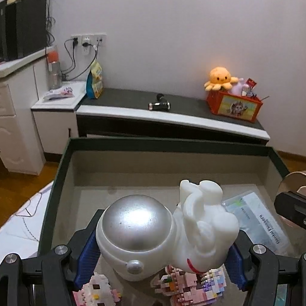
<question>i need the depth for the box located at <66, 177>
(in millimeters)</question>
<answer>180 mm.</answer>
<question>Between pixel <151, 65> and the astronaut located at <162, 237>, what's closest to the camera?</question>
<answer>The astronaut located at <162, 237>.</answer>
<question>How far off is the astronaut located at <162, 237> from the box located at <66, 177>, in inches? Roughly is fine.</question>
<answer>6 in.</answer>
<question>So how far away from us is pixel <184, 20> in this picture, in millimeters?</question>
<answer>921 mm.</answer>
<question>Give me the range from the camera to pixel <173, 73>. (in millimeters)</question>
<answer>1165 mm.</answer>
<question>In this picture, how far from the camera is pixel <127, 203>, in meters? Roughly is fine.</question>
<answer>0.09 m.</answer>
